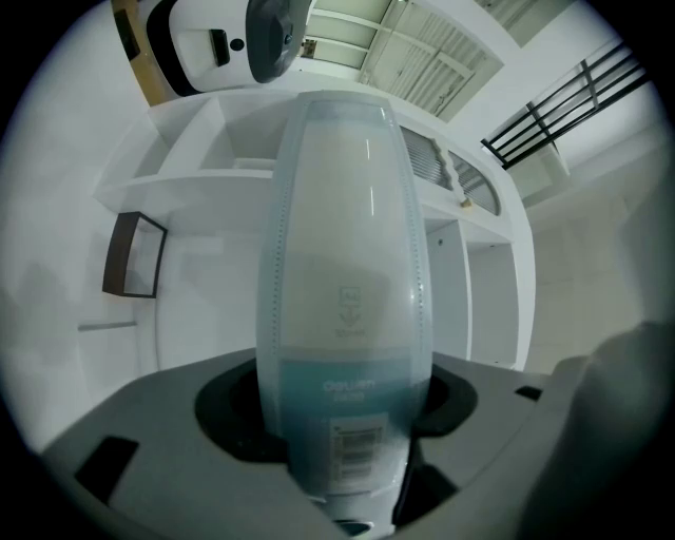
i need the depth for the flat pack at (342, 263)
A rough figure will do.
65 millimeters, roughly.
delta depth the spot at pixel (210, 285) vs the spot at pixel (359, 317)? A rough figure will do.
I'd say 287 millimeters.
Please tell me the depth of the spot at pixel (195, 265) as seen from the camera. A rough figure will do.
Somewhere near 341 millimeters.
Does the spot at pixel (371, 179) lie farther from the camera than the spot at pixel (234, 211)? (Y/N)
N.
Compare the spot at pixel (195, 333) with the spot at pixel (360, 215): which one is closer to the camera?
I'd say the spot at pixel (360, 215).
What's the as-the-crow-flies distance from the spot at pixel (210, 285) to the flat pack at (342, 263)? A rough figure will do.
Around 442 millimeters, point to point.
